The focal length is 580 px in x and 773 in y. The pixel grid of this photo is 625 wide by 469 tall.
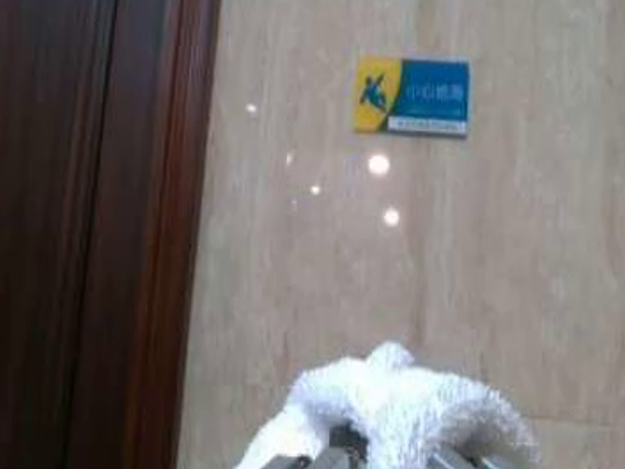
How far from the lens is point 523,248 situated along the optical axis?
0.571 metres

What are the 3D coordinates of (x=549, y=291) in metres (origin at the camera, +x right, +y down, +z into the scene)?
(0.236, 0.042, 0.558)

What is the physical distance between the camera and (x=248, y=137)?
2.128 feet

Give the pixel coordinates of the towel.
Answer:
(390, 413)

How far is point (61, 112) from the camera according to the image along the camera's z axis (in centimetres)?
78.2

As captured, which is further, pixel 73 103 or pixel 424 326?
pixel 73 103

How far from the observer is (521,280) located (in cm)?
56.6

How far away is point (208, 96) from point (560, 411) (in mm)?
452

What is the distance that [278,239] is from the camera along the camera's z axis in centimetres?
62.6

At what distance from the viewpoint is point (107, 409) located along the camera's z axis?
28.60 inches

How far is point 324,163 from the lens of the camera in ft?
2.065

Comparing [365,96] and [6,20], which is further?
[6,20]

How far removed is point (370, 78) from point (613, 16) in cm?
26.0

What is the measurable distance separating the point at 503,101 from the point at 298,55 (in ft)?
0.747

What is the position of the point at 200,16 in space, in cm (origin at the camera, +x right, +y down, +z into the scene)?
(-12.7, -18.8, 67.8)

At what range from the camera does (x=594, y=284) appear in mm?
552

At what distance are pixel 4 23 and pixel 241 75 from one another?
0.362 m
